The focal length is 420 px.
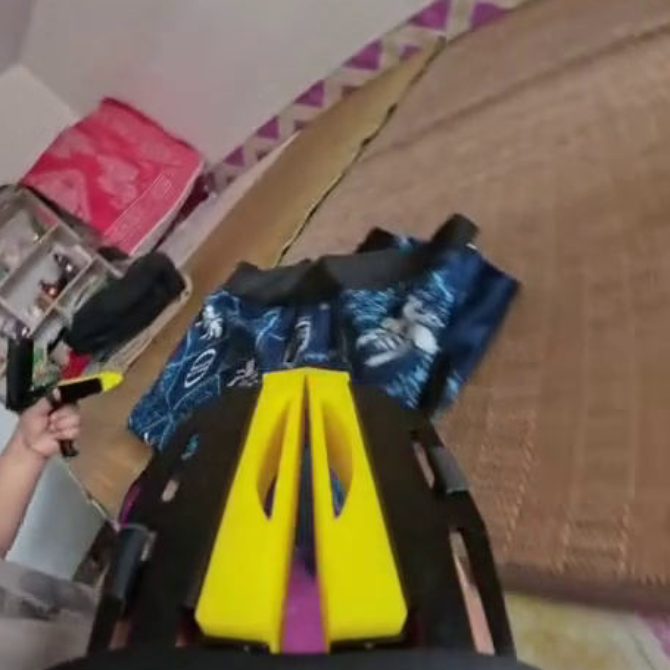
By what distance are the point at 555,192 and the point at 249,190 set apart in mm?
1988

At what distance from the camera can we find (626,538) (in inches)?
9.15

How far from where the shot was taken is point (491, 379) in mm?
413

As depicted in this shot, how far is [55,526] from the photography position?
2.387 m

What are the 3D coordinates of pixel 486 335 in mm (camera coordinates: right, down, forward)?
(167, -2, 447)

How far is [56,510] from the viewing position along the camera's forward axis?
2410 millimetres

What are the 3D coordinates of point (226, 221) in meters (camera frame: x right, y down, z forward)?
(-0.548, -0.584, 2.052)

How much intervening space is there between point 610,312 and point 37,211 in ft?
12.853

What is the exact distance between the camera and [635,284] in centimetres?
36.2

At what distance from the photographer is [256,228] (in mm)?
1451

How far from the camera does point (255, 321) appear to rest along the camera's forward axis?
0.757m

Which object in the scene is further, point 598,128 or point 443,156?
point 443,156

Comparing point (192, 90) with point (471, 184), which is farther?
point (192, 90)

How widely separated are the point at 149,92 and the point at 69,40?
994 millimetres

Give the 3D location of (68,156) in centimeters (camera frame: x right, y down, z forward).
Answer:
(-213.5, -150.4, 284.1)

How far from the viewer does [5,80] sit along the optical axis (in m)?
2.889

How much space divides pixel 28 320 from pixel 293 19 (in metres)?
2.899

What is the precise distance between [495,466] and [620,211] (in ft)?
1.153

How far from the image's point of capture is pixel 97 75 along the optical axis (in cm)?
296.9

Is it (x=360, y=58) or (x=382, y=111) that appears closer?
(x=382, y=111)

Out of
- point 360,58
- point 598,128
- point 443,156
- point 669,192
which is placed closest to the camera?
point 669,192

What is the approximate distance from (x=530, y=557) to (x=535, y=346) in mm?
211

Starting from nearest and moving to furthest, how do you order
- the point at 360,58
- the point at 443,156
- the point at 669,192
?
1. the point at 669,192
2. the point at 443,156
3. the point at 360,58
